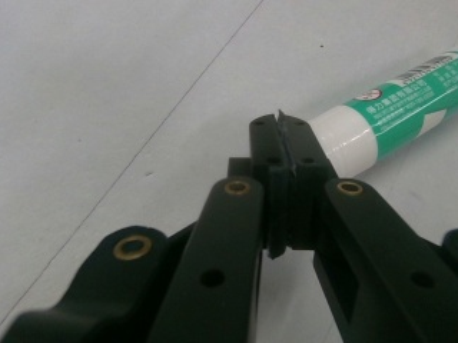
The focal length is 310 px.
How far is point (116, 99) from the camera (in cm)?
12.4
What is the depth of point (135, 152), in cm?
11.9
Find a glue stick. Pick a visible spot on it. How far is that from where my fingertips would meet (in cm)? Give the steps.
Where the fingertips would meet: at (268, 158), depth ≈ 10.8 cm
Glue stick: at (365, 127), depth ≈ 10.0 cm
Forward = object depth − fingertip depth = 10.0 − 10.8 = -0.8 cm
Right of the fingertips ≈ 3.1 cm
Down from the fingertips ≈ -0.9 cm
Distance = √(forward² + right² + down²) = √((-0.8)² + 3.1² + (-0.9)²) = 3.3 cm
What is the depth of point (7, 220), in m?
0.106
